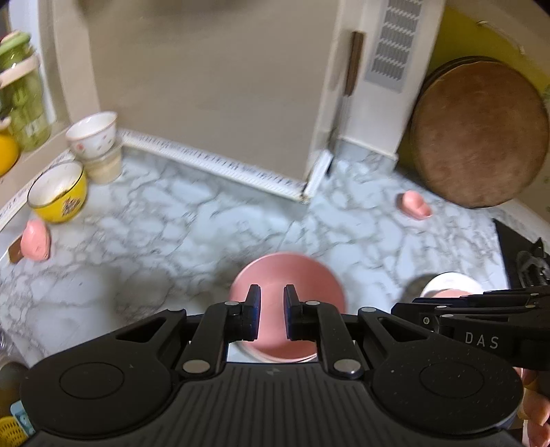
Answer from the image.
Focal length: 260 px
Check which of the point at (161, 174) and the point at (289, 17) is farther from the camera.
A) the point at (161, 174)
B) the point at (289, 17)
-> A
How far does the camera sit from the point at (174, 342)?
A) 7 centimetres
B) 4 centimetres
-> A
The point at (106, 81) or the point at (432, 44), which one's closer?
A) the point at (106, 81)
B) the point at (432, 44)
-> B
Quick check: how far is the point at (161, 146) from the point at (161, 174)?
A) 9 centimetres
B) 6 centimetres
C) 14 centimetres
D) 4 centimetres
-> B
